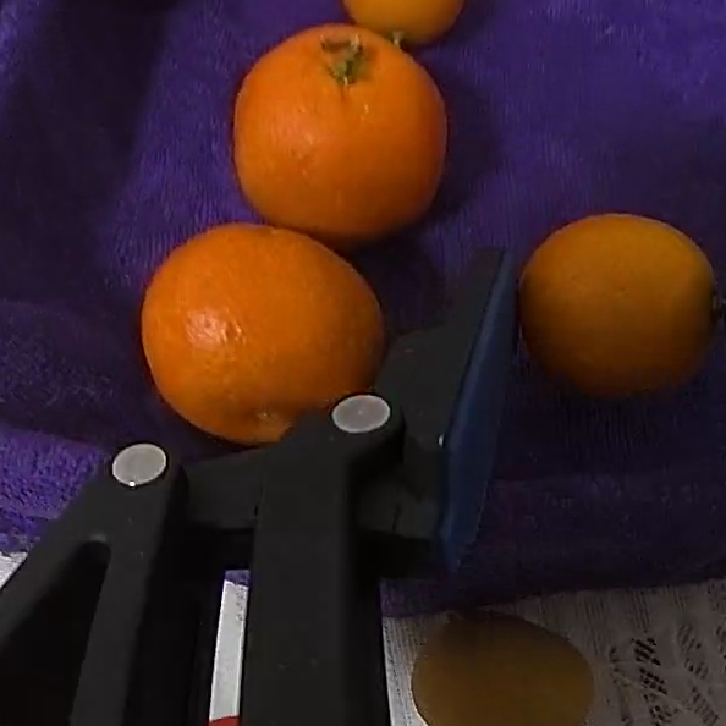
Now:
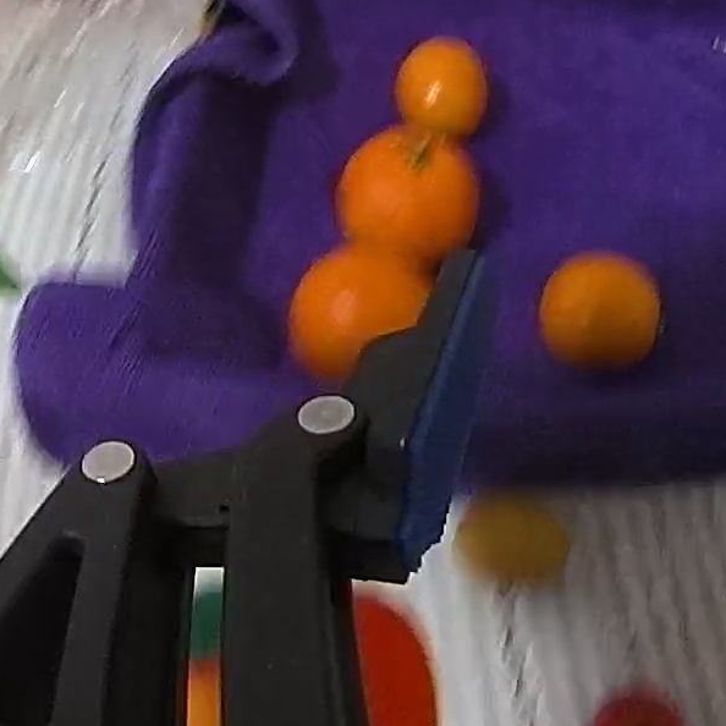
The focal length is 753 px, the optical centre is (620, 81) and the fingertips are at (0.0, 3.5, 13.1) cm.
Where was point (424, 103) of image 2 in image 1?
out of view
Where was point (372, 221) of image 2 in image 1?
[281, 159]
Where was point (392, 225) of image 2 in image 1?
[313, 165]
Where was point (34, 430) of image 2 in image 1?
out of view
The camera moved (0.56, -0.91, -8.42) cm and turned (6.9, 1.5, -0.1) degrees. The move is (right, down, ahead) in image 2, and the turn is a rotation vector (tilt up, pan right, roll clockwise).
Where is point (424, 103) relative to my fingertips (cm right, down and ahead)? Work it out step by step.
In image 1: out of view, so can't triangulate
Depth ≈ 24.5 cm
Right of the camera = (x − centre x) × depth / focal length = (424 − 620) × 24.5 / 753 = -6.4 cm
Down from the camera = (y − centre y) × depth / focal length = (103 − 81) × 24.5 / 753 = 0.7 cm
Offset = (right, down, depth) − fingertips = (-6.4, 0.7, 24.5) − (0.0, 3.5, 13.1) = (-6.4, -2.8, 11.4) cm
Between the fingers? no
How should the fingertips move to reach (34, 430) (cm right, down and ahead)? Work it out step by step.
In image 1: out of view, so can't triangulate
Depth ≈ 13.6 cm
Right of the camera ≈ -15.4 cm
Down from the camera ≈ 9.2 cm
Offset = (right, down, depth) − fingertips = (-15.4, 9.2, 13.6) − (0.0, 3.5, 13.1) = (-15.4, 5.7, 0.5) cm
Between the fingers? no
